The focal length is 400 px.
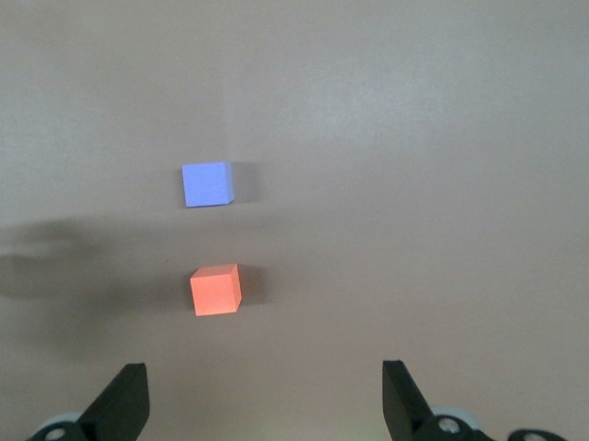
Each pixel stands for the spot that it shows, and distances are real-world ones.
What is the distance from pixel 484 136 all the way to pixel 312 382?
485 millimetres

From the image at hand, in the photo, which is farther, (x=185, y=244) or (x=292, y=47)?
(x=185, y=244)

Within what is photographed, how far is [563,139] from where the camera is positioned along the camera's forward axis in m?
0.60

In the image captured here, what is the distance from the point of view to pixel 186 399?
2.248ft

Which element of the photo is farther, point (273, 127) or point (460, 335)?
point (460, 335)

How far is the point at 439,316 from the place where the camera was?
65.1cm

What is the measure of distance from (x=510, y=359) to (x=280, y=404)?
395mm

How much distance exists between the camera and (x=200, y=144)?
610mm

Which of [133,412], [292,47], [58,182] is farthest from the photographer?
[58,182]

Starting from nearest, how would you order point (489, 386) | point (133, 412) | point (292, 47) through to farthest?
point (133, 412) < point (292, 47) < point (489, 386)

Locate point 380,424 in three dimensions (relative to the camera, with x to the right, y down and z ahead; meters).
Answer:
(0.149, 0.354, 0.685)

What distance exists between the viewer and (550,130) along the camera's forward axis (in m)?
0.60

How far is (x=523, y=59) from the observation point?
58.1cm

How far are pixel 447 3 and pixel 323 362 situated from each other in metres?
0.58

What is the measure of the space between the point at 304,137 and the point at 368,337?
0.34 metres

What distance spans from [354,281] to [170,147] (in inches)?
14.11

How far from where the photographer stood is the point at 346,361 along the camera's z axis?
0.67 metres

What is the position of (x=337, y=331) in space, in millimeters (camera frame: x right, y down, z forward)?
(71, 184, 659)

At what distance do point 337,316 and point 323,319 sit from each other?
0.074ft

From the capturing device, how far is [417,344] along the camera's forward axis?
66.1 cm

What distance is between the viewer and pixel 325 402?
681 millimetres

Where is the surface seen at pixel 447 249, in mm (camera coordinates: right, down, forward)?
(243, 46, 632)

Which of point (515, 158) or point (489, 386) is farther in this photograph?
point (489, 386)
